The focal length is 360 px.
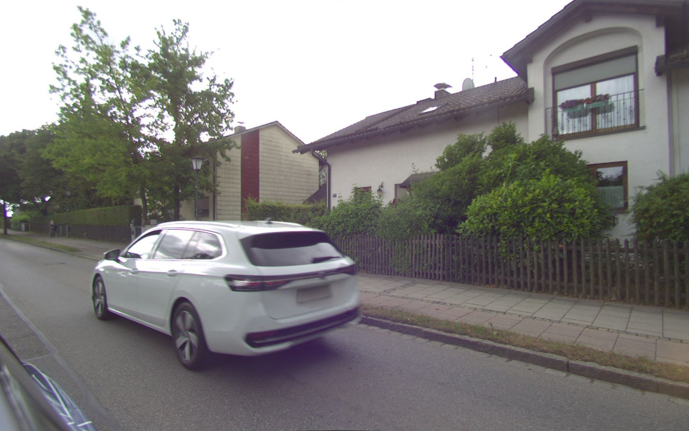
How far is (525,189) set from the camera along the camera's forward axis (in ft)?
22.5

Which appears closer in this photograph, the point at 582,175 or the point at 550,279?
the point at 550,279

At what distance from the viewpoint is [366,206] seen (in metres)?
9.77

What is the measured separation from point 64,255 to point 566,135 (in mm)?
20868

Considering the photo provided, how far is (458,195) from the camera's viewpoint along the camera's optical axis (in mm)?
8561

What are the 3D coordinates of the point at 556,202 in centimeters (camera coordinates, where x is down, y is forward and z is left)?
(-21, 650, -395)

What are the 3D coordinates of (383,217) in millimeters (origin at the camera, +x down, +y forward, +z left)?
(81, 9087, -1125)

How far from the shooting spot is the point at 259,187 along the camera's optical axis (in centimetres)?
2596

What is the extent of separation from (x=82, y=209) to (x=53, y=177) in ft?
30.5

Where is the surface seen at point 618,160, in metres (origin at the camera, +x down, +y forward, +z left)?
(-1.32, 9.07, -7.08)

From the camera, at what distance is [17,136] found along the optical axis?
45.2m

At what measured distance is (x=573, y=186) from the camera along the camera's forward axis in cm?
693

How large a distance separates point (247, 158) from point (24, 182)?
103ft

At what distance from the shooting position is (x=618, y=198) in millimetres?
9146

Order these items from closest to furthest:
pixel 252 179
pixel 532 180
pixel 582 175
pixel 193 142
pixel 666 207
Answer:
pixel 666 207
pixel 532 180
pixel 582 175
pixel 193 142
pixel 252 179

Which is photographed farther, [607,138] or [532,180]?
[607,138]

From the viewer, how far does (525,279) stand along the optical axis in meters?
6.77

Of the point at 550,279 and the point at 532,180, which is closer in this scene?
the point at 550,279

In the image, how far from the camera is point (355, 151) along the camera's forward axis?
15.5 m

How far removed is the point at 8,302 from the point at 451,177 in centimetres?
937

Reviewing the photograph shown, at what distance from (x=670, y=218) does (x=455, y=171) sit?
13.2 feet

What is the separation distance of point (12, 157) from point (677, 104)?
53.3 metres

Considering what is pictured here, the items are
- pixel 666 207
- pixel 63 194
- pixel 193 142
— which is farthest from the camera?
pixel 63 194
